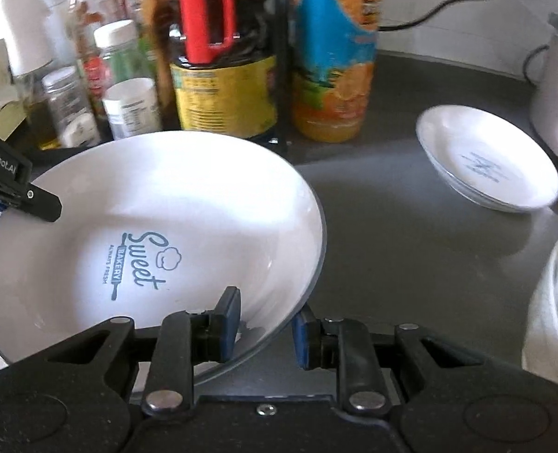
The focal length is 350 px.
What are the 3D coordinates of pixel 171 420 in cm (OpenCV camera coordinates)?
(-1.8, 3.3, 5.0)

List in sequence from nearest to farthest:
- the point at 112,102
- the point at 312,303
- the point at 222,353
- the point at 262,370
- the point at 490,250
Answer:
the point at 222,353 < the point at 262,370 < the point at 312,303 < the point at 490,250 < the point at 112,102

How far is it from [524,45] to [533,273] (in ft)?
1.319

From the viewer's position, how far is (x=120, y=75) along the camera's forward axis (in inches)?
11.32

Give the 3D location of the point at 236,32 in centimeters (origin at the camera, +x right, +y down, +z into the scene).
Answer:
(-3.4, -16.2, 25.4)

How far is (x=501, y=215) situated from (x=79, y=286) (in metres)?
0.358

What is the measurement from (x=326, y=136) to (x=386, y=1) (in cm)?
23.5

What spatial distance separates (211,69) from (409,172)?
21.3 centimetres

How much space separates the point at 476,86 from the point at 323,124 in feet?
1.014

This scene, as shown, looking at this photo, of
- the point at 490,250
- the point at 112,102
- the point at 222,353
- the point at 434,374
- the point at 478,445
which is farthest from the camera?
the point at 112,102

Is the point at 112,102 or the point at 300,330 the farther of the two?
the point at 112,102

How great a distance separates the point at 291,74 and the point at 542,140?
33.9cm

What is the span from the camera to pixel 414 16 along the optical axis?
0.392 m

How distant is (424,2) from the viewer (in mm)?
372

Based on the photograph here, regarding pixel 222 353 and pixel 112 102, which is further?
pixel 112 102

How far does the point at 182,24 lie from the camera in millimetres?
250

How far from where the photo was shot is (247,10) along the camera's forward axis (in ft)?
0.801

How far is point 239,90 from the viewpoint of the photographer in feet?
0.908

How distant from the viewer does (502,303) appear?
0.746 feet

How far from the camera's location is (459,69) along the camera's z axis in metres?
0.433

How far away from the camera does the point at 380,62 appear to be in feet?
1.440

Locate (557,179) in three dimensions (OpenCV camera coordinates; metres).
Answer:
(0.304, -0.047, 0.281)

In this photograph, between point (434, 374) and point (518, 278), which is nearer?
point (434, 374)
